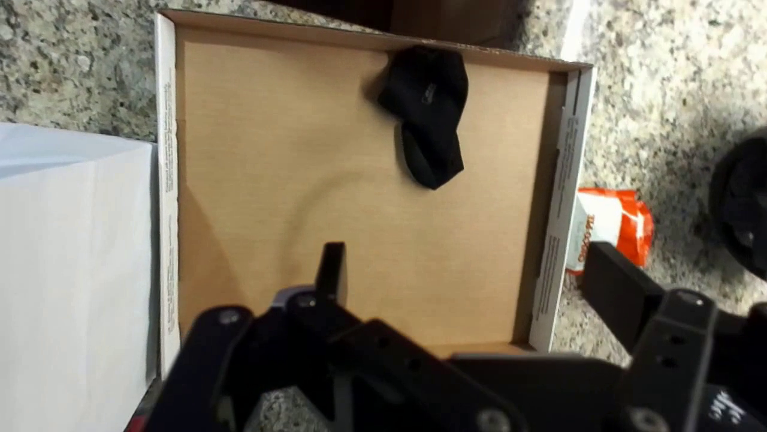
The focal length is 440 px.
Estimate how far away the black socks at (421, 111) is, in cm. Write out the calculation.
Real size ≈ 13.0 cm
Edge pixels: (417, 182), (425, 46)
Size in pixels = √((425 - 417)² + (182 - 46)²) = 136 px
Depth = focal length × real size / size in pixels = 440 × 13.0 / 136 = 42.1 cm
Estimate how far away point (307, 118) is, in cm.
41.6
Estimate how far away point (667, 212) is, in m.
0.551
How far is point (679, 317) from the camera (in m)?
0.109
